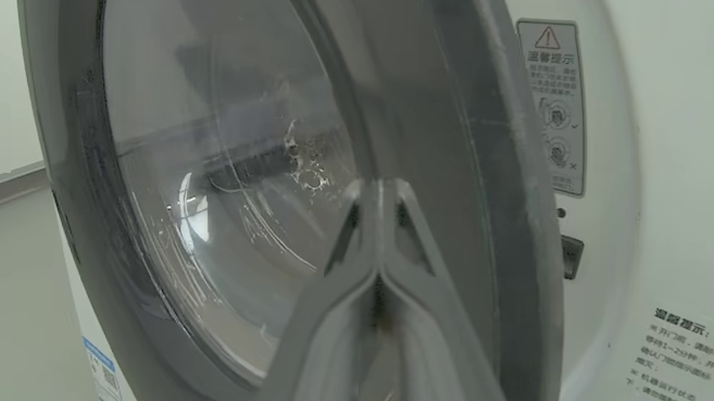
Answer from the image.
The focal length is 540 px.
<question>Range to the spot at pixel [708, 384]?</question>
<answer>21.6 centimetres</answer>
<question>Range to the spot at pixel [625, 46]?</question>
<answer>20.3 centimetres</answer>
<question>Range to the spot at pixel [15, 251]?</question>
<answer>95.4 centimetres</answer>
